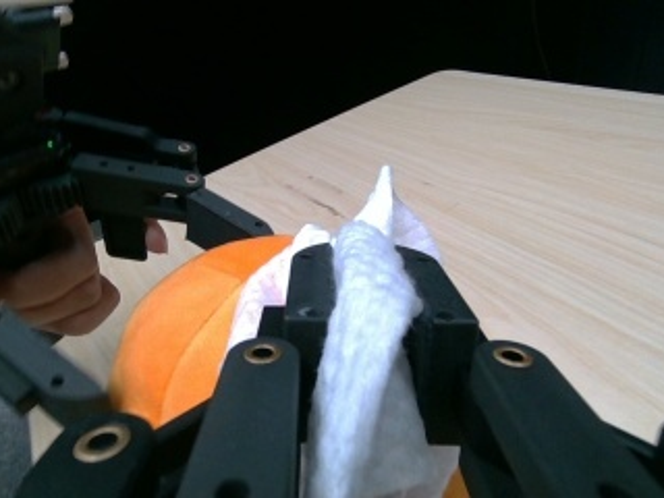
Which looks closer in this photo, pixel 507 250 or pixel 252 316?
pixel 252 316

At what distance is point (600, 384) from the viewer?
0.714 ft

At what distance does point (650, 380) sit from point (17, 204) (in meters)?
0.28

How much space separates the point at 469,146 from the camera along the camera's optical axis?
44.3cm

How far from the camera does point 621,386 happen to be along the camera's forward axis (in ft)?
0.70

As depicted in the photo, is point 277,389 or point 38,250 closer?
point 277,389

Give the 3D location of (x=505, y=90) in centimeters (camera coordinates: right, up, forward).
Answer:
(20.6, 18.9, 54.3)

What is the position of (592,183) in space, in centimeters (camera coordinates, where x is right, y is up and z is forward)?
(20.0, 5.0, 35.4)

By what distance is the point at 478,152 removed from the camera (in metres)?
0.43

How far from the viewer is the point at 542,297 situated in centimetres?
26.9

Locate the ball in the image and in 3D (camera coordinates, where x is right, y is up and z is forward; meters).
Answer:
(177,335), at (-0.037, -0.021, 0.106)

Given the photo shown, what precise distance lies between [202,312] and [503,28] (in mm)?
1409

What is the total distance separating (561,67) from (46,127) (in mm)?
1602

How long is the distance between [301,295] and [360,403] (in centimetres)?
2.3

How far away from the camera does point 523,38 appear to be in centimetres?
134.6

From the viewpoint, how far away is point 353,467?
0.218 ft

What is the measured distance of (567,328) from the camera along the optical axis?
24.7cm

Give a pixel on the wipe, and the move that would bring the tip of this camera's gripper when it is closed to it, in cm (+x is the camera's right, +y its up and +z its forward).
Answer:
[374, 237], offset (0.4, 0.9, -1.9)

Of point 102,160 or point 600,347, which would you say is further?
point 600,347
